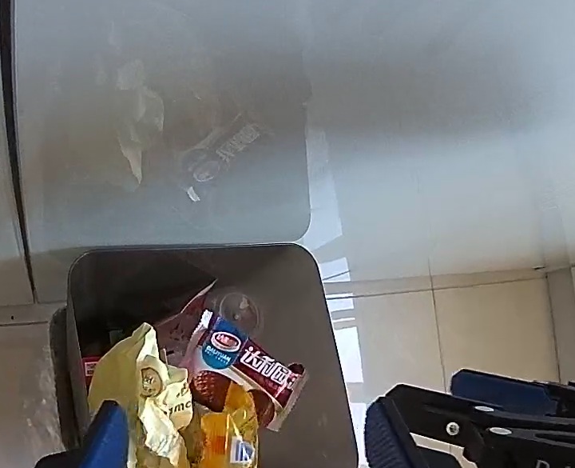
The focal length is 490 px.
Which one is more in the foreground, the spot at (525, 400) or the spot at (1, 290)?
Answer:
The closer one is the spot at (525, 400).
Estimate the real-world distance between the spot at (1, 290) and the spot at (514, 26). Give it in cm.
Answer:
I'd say 49.7 centimeters.
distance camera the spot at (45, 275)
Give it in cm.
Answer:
The spot at (45, 275) sits about 39.2 centimeters away.
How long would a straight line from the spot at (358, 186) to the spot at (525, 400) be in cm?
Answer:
About 14.6 centimeters, straight-line.
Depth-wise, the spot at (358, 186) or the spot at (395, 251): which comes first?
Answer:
It's the spot at (358, 186).
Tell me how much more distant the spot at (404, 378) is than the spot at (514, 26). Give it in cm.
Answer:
Roughly 74.6 centimeters.
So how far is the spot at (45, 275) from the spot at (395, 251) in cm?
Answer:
That's roughly 36.8 centimeters.
